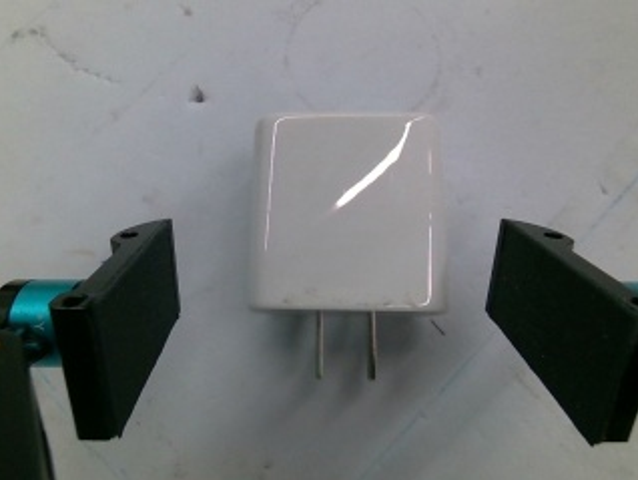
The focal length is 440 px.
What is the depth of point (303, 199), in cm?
10.5
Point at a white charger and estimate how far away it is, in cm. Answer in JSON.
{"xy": [348, 215], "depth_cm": 10.3}
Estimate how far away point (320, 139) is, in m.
0.11
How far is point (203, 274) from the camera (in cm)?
12.8
